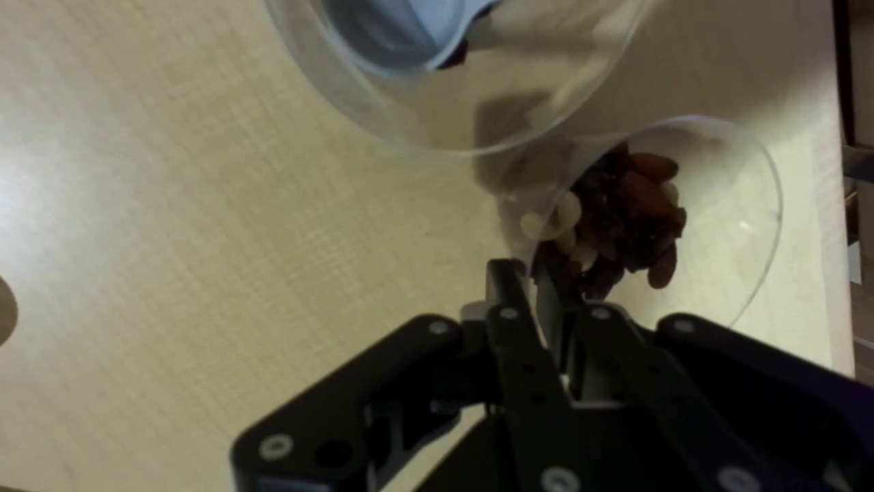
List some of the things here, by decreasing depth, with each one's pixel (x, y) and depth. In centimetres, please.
- dark raisin: [595, 284]; 18.8 cm
- brown almond: [661, 274]; 18.7 cm
- dark raisin: [648, 238]; 18.1 cm
- brown almond: [659, 169]; 17.6 cm
- brown almond: [649, 199]; 17.6 cm
- pale cashew nut: [567, 212]; 17.1 cm
- dark raisin: [459, 56]; 15.4 cm

